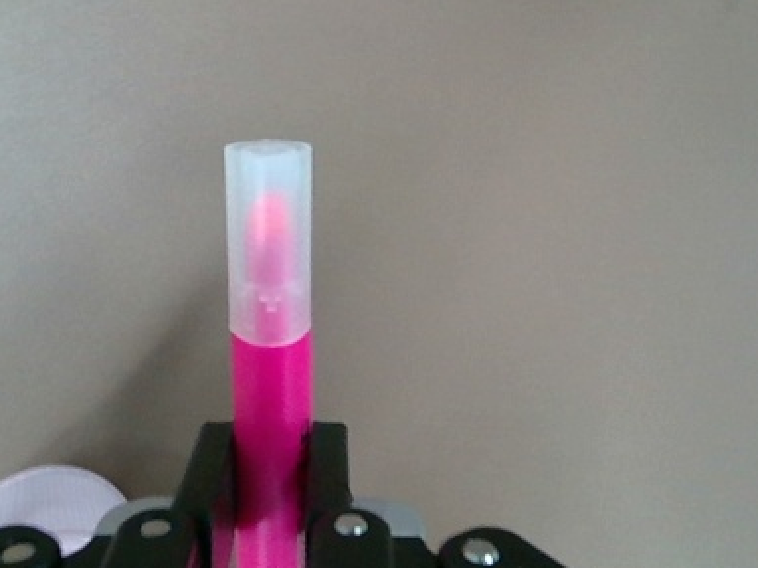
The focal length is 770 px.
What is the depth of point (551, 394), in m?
0.439
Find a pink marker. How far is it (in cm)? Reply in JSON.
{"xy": [266, 171], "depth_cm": 13.5}
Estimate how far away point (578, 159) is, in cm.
45.4
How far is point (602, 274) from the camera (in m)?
0.456
